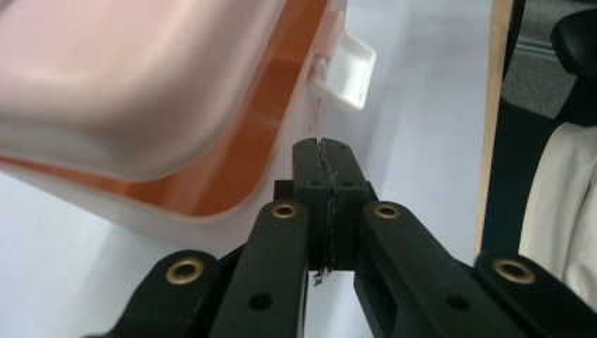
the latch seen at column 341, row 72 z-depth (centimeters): 17
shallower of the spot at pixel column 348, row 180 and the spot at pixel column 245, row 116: spot at pixel column 348, row 180
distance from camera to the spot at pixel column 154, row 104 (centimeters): 7
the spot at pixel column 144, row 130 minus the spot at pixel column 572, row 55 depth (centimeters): -29
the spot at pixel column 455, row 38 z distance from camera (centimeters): 32
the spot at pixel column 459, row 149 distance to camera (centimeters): 27
